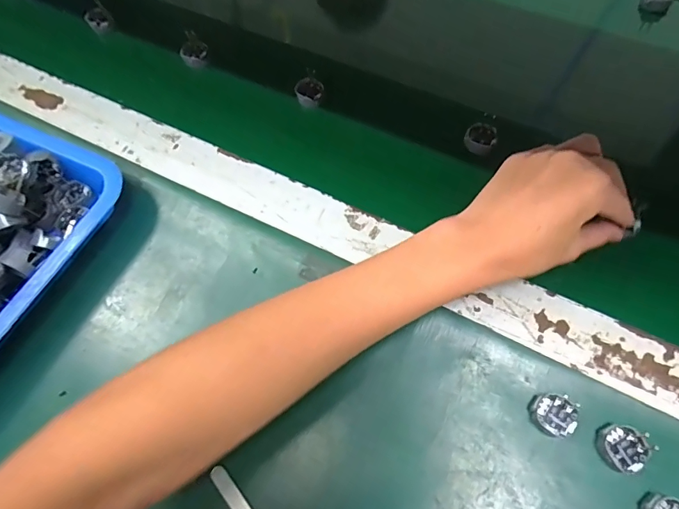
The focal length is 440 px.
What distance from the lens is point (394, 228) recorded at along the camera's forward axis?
0.359 m

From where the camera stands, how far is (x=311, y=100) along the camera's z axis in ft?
1.431

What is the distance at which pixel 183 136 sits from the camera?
16.83 inches

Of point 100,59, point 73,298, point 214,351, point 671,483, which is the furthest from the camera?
point 100,59

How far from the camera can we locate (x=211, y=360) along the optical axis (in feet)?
0.748

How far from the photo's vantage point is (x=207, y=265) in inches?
14.37

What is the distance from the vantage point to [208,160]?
41.2 centimetres

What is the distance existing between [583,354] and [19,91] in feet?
1.922

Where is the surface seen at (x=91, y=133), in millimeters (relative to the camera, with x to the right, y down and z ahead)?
(-235, -115, 440)

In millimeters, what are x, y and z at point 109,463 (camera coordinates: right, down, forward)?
(-102, 94, 205)

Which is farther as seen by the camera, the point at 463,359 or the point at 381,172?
the point at 381,172

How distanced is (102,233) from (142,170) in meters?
0.070

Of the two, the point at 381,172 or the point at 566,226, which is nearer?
the point at 566,226

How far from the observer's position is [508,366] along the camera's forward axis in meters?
0.296

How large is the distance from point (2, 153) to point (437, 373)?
1.243 feet

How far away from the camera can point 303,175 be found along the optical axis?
0.478m

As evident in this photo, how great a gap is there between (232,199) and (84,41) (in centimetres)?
24.4

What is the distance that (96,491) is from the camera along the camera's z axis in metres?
0.204

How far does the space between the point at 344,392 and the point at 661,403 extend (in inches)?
8.41

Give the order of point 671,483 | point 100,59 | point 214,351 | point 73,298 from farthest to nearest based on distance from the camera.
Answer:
point 100,59 → point 73,298 → point 671,483 → point 214,351

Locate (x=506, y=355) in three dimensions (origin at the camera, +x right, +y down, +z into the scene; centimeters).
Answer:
(11.8, 7.2, 29.8)

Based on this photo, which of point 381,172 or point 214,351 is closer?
point 214,351

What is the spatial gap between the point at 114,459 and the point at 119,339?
0.161 metres
